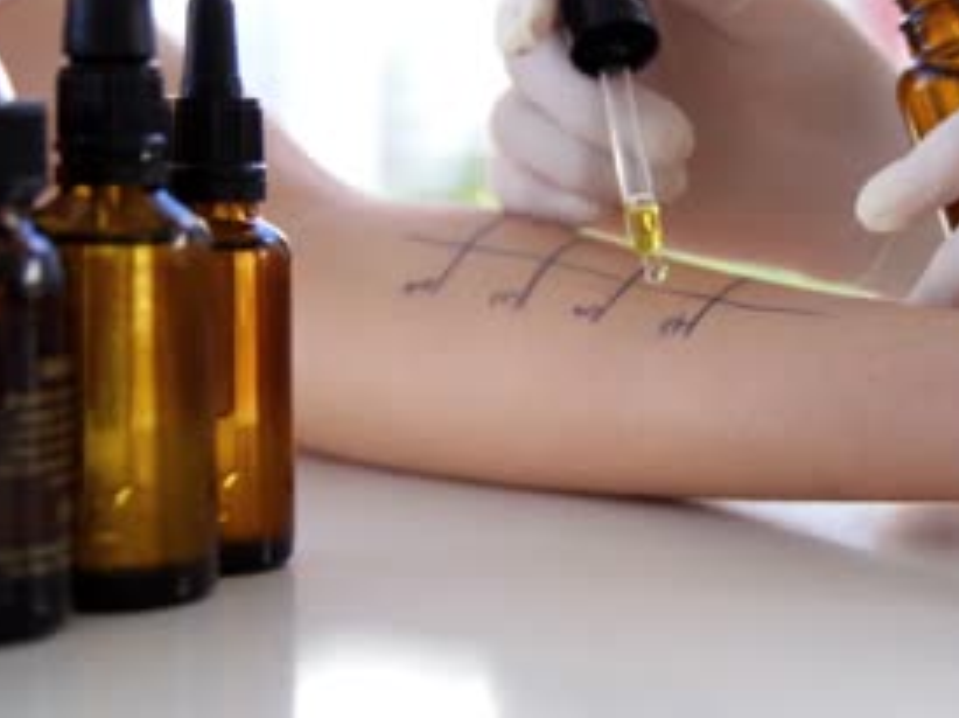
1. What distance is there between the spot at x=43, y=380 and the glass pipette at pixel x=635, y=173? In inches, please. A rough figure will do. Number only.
10
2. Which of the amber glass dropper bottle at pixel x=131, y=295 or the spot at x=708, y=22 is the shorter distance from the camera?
amber glass dropper bottle at pixel x=131, y=295
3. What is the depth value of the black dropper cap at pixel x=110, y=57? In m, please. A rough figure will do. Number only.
0.62
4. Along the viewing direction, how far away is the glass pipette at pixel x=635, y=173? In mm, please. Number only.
831
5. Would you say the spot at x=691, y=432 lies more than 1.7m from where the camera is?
no
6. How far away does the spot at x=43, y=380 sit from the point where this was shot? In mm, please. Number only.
601
